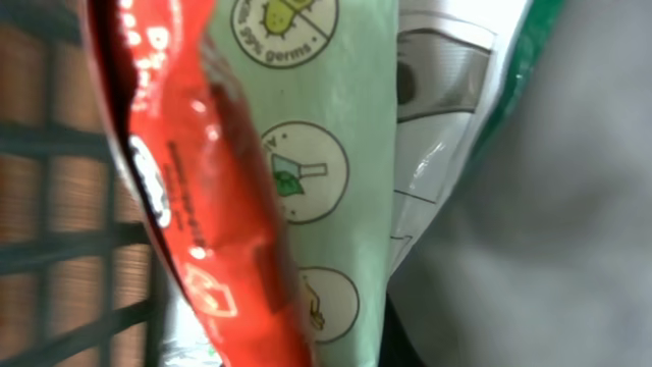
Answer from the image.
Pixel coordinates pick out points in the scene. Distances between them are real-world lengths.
how far away is the spot at pixel column 637, row 271 from the spot at pixel column 583, row 314
Roughly is fine.
=> 1 inch.
How far does the spot at pixel column 583, row 314 lie from the point of view of this shot?
1) 1 inch
2) 5 inches
3) 2 inches
=> 2)
Is the spot at pixel column 26, row 35 located more distant from the camera compared to the spot at pixel column 589, row 344?
1) No
2) Yes
=> 1)
Give me the range from the camera to the spot at pixel column 136, row 255.
1) 8 inches
2) 5 inches
=> 2)
I'm trying to tell which is farther from the camera, the spot at pixel column 637, row 271 or the spot at pixel column 127, row 325.
1) the spot at pixel column 127, row 325
2) the spot at pixel column 637, row 271
=> 1)
What is the depth value of the spot at pixel column 509, row 136?
1) 3 inches
2) 5 inches
3) 1 inch
4) 2 inches
=> 2)
What distance separates the spot at pixel column 127, row 325 from the spot at pixel column 509, row 136?
1) 7 inches
2) 13 inches
3) 52 inches
4) 26 inches
=> 1)
